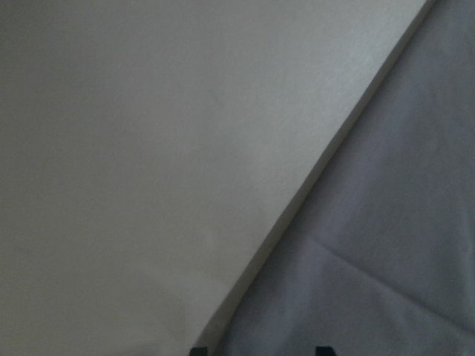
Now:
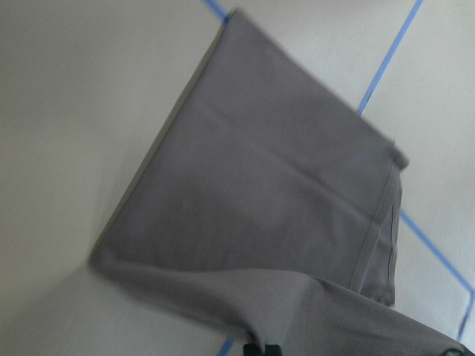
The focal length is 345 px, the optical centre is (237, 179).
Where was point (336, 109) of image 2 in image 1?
out of view
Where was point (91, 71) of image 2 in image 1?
out of view
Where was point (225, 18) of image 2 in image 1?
out of view
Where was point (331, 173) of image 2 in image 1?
out of view
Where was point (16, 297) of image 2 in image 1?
[199, 296]
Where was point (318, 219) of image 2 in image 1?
out of view
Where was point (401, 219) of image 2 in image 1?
out of view
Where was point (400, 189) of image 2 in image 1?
out of view
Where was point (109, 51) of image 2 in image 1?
out of view
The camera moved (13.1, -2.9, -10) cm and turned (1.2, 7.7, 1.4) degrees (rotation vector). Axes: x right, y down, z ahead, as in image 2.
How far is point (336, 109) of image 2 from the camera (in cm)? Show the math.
Same point in image 1: out of view, so can't triangulate
Depth ≈ 42.6 cm
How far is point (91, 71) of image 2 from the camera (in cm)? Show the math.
Same point in image 1: out of view, so can't triangulate
Depth ≈ 29.3 cm
